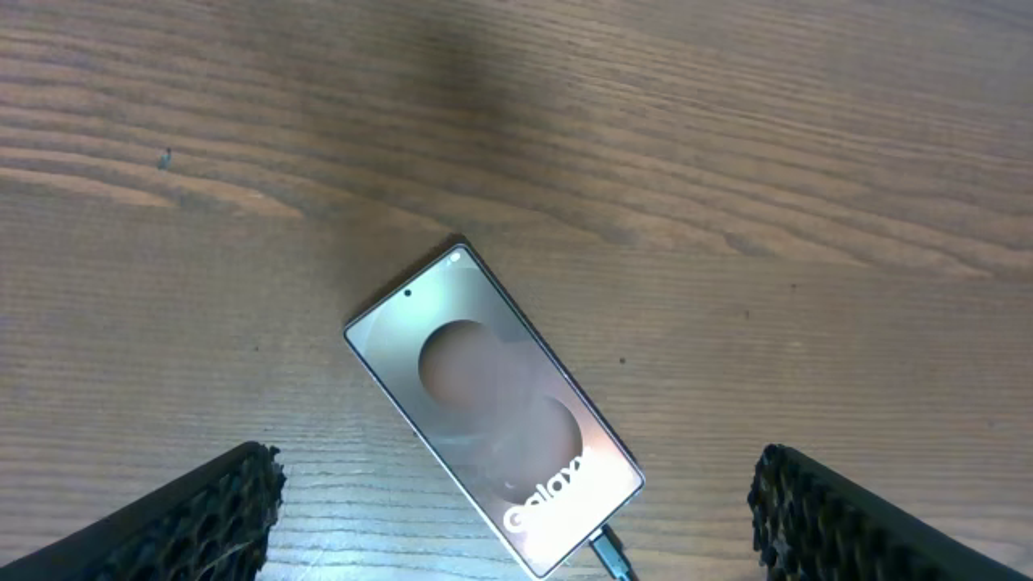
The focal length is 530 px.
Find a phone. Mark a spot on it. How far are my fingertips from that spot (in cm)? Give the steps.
Where the fingertips would meet: pixel (516, 476), depth ≈ 9.5 cm
Phone: pixel (449, 347), depth ≈ 27.2 cm
Ahead = object depth − fingertip depth = 27.2 − 9.5 = 17.7 cm
Right of the fingertips ≈ -3.6 cm
Down from the fingertips ≈ -0.4 cm
Total distance = √(ahead² + right² + down²) = √(17.7² + (-3.6)² + (-0.4)²) = 18.1 cm
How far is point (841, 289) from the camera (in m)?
0.336
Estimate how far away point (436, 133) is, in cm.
29.1
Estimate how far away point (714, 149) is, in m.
0.328
